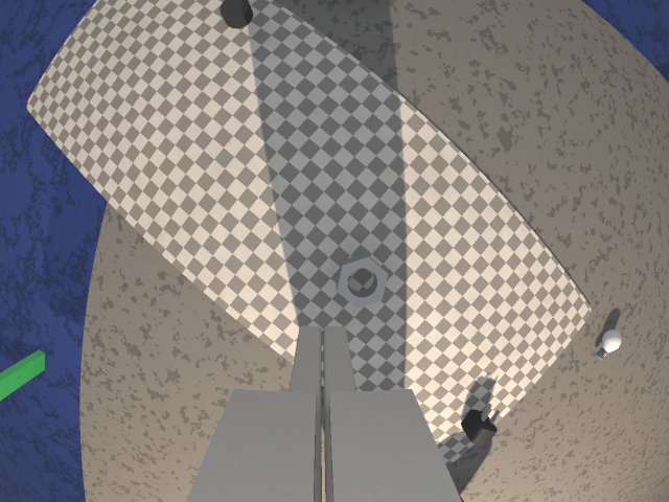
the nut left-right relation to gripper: right
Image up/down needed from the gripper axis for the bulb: down
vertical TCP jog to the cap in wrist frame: 22.2cm up
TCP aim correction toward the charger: 15.5cm right, then 16.5cm down
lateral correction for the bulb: right
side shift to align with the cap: 7.6cm left
